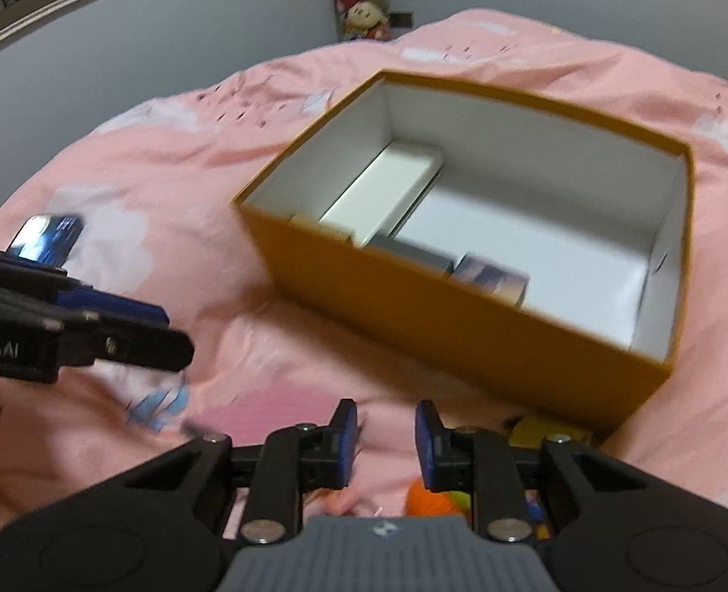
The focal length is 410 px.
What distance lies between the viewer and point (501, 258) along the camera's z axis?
360mm

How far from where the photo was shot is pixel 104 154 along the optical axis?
38.7 centimetres

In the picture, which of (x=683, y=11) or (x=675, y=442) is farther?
(x=683, y=11)

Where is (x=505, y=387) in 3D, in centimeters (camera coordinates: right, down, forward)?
(9.5, 6.1, 26.8)

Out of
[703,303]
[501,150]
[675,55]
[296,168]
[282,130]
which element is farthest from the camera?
[675,55]

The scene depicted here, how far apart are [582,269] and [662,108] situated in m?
0.373

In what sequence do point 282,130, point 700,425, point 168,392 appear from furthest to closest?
point 282,130 → point 168,392 → point 700,425

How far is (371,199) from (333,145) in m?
0.063

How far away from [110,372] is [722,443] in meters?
0.380

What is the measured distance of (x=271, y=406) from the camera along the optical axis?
0.947ft

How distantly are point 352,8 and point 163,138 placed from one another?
1.836 meters

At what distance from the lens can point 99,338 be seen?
0.431 feet

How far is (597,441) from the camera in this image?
238mm

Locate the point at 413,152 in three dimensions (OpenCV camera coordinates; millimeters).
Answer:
(51, -152, 426)

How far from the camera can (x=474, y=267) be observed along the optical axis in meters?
0.331

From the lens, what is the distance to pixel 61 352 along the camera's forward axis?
0.370 ft

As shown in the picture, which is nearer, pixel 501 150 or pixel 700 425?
pixel 700 425

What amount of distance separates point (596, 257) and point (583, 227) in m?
0.038

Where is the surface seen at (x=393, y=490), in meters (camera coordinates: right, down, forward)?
(0.017, 0.122, 0.245)

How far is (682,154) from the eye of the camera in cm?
25.8

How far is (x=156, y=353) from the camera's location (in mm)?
154

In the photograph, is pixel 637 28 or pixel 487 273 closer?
pixel 487 273

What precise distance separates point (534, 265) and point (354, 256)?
18.3cm
